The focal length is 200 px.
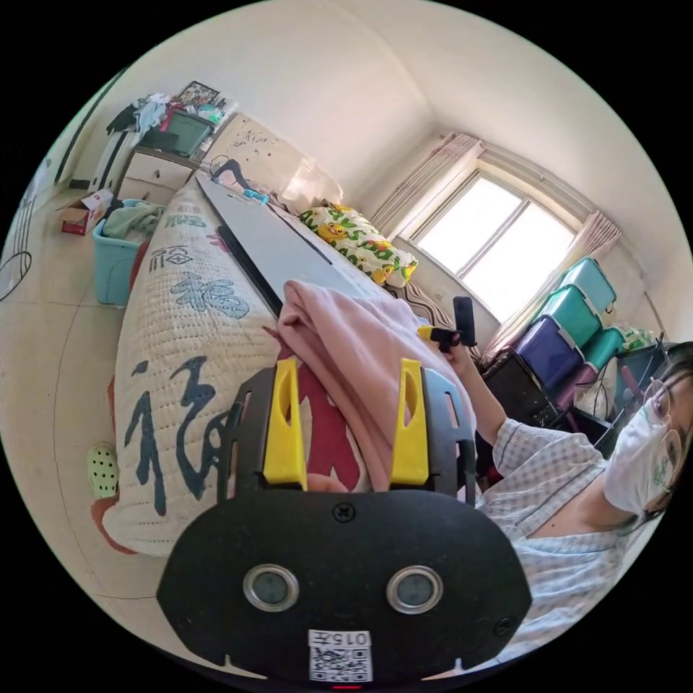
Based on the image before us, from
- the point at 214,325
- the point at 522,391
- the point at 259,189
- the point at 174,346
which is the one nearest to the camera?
the point at 174,346

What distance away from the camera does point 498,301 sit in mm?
1923

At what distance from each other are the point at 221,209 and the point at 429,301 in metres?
1.918

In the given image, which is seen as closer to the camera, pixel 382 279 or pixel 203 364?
pixel 203 364

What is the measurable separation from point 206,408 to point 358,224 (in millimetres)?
2146

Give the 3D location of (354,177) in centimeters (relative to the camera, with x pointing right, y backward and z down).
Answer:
(8.0, -223.3, -249.9)

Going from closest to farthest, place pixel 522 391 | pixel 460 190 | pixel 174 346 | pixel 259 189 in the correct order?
1. pixel 174 346
2. pixel 522 391
3. pixel 259 189
4. pixel 460 190

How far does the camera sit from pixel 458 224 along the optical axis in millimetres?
2179

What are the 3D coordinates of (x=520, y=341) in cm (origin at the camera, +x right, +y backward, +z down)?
(148.8, -137.7, -10.5)

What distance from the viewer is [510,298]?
1834 mm

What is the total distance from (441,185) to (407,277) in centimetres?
157.2

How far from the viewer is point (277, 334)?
234mm

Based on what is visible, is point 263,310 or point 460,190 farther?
point 460,190

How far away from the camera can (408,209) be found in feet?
7.019

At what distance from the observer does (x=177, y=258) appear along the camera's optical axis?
21.3cm

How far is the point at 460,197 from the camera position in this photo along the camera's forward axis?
6.856ft

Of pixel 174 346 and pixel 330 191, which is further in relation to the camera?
pixel 330 191

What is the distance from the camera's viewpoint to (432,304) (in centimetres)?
191.2

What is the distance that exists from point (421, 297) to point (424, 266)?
1.987 ft

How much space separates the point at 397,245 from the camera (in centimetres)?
235.8

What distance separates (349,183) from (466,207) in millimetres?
1689

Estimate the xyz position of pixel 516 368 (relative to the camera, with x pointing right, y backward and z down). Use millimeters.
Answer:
(1185, -1141, 103)

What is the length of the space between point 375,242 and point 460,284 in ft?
3.502
